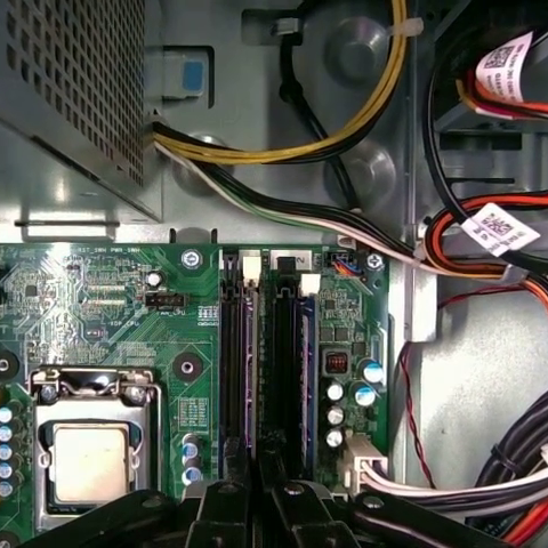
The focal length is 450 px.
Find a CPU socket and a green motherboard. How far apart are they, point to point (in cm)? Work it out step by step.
CPU socket: at (99, 430), depth: about 17.7 cm
Green motherboard: at (40, 379), depth: about 17.9 cm
Difference across the image: about 3.1 cm
Depth difference = 17.9 - 17.7 = 0.2 cm
Distance = sqrt(difference across the image^2 + depth difference^2) = sqrt(3.1^2 + 0.2^2) = 3.1 cm
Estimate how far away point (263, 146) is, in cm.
18.9
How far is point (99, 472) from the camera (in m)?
0.178
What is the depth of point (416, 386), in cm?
19.2
